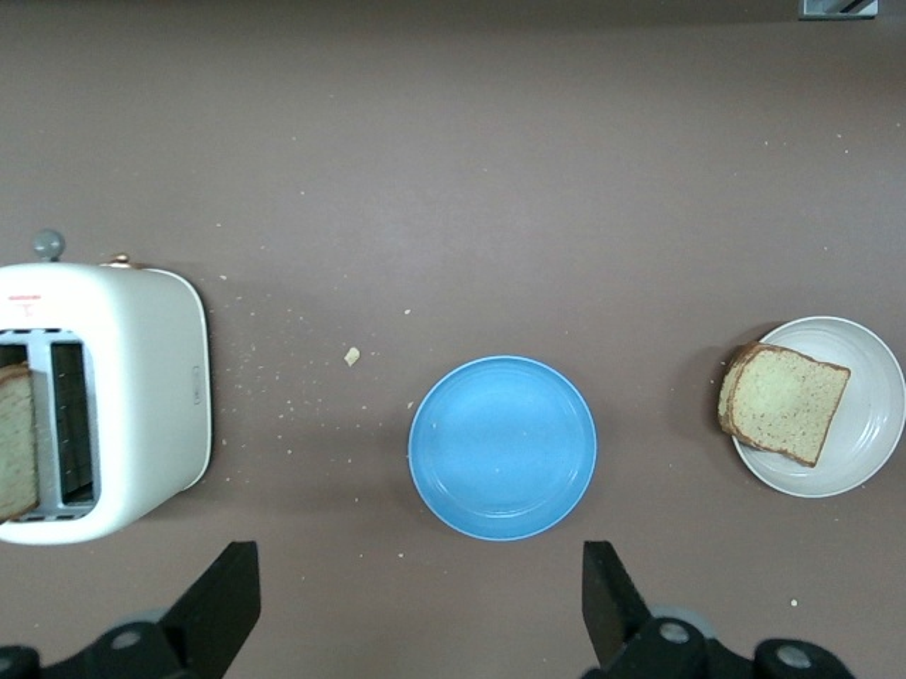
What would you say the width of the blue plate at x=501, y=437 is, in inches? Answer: 7.7 inches
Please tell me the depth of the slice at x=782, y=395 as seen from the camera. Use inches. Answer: 22.4 inches
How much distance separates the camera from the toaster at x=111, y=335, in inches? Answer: 16.5 inches
